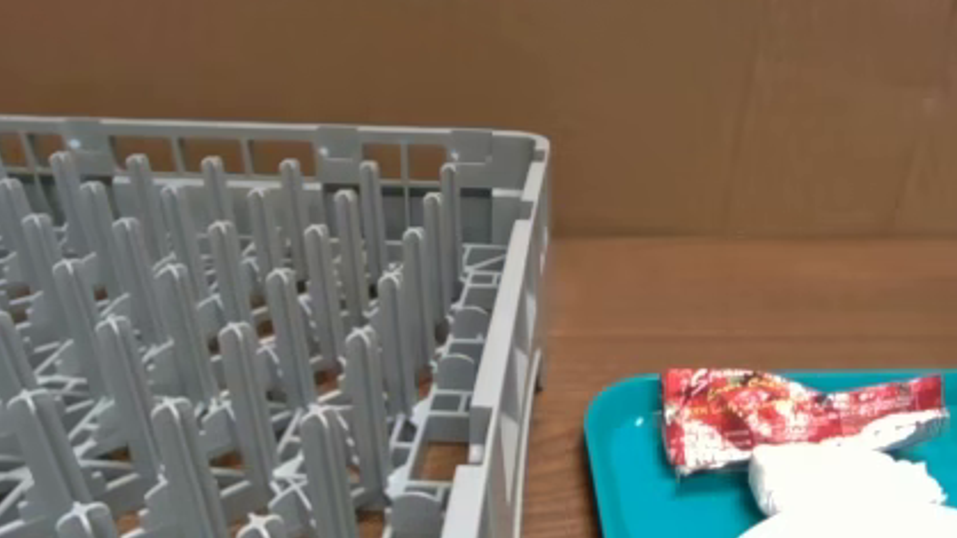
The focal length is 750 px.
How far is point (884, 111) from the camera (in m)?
0.572
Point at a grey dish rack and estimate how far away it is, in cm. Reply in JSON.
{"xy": [120, 328], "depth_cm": 30.6}
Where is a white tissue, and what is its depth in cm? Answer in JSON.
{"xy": [800, 475], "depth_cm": 31.5}
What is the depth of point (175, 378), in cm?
40.3
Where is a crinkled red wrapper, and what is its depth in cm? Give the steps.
Position in the image: (736, 410)
Opposite edges: (665, 421), (944, 421)
Size in pixels = 944 - 665 = 279 px
True size ≈ 13.1 cm
Distance from the camera = focal length · true size / size in pixels = 750 · 13.1 / 279 = 35.2 cm
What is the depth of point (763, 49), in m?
0.544
